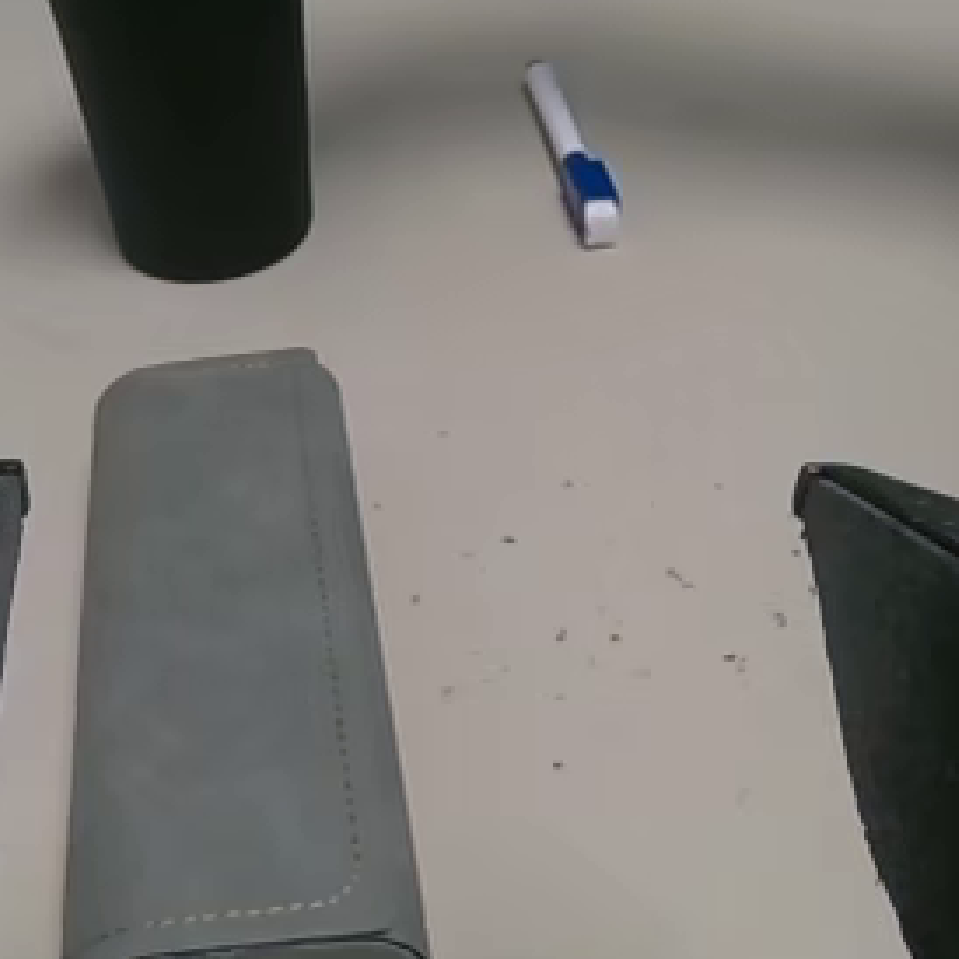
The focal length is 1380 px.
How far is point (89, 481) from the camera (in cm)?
30.0
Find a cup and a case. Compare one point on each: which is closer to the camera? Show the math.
Cup: pixel (166, 36), depth ≈ 34.5 cm
Case: pixel (236, 673), depth ≈ 24.7 cm
Depths: 24.7 < 34.5
Closer to the camera: case
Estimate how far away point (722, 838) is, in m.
0.240
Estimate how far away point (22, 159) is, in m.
0.476
